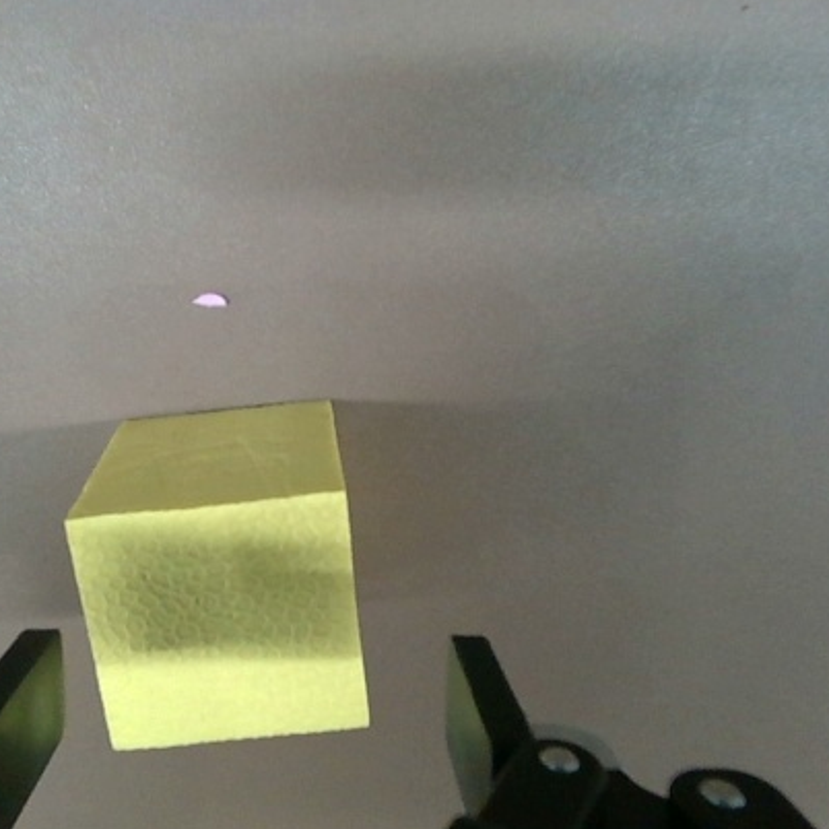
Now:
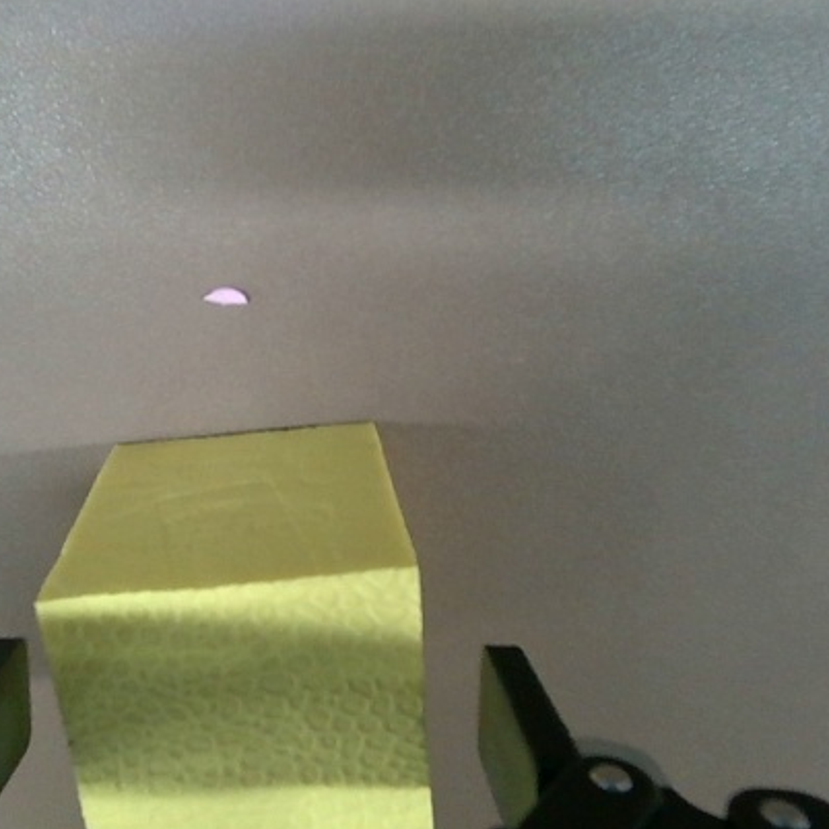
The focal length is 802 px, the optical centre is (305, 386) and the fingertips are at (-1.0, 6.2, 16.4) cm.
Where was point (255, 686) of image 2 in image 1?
[228, 586]
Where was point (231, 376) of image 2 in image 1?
[215, 364]
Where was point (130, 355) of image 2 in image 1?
[134, 348]
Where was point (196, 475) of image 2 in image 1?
[186, 439]
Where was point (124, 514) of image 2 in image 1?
[130, 465]
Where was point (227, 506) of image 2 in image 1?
[209, 458]
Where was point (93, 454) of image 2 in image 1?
[105, 428]
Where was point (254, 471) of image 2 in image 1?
[231, 435]
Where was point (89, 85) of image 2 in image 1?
[101, 137]
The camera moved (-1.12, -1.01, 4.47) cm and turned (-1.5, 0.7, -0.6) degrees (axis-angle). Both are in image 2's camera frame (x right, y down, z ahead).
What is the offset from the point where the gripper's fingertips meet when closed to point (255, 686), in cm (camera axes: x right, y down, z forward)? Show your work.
Match in image 1: (228, 586)
Lens distortion: small
Corrected for the turn = (228, 586) rotated by (1.5, -0.7, 0.6) degrees = (217, 563)
Disparity in y = 563 - 686 = -123 px
Pixels from centre = 563 - 386 = 177 px
Depth = (focal length · move down - pixels from centre · move ahead) / disparity = (802 · (-1.01) - 177 · 4.47) / (-123) = (-810.02 - 791.19) / (-123) = -1601.21 / (-123) = 13.0 cm
Right of the camera = (x - centre x) · depth / focal length = (255 - 305) · 13.0 / 802 = -0.8 cm
Down from the camera = (y - centre y) · depth / focal length = (686 - 386) · 13.0 / 802 = 4.9 cm
Offset = (right, down, depth) - fingertips = (-0.8, 4.9, 13.0) - (-1.0, 6.2, 16.4) = (0.2, -1.3, -3.4) cm
Would the fingertips close on that exact spot? maybe
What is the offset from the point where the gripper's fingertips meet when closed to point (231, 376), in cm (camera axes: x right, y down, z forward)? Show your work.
Match in image 1: (215, 364)
Lens distortion: small
Corrected for the turn = (215, 364) rotated by (1.5, -0.7, 0.6) degrees = (205, 342)
Disparity in y = 342 - 376 = -34 px
Pixels from centre = 342 - 386 = -44 px
Depth = (focal length · move down - pixels from centre · move ahead) / disparity = (802 · (-1.01) - (-44) · 4.47) / (-34) = (-810.02 - (-196.68)) / (-34) = -613.34 / (-34) = 18.0 cm
Right of the camera = (x - centre x) · depth / focal length = (231 - 305) · 18.0 / 802 = -1.7 cm
Down from the camera = (y - centre y) · depth / focal length = (376 - 386) · 18.0 / 802 = -0.2 cm
Offset = (right, down, depth) - fingertips = (-1.7, -0.2, 18.0) - (-1.0, 6.2, 16.4) = (-0.7, -6.4, 1.6) cm
Would the fingertips close on that exact spot? no
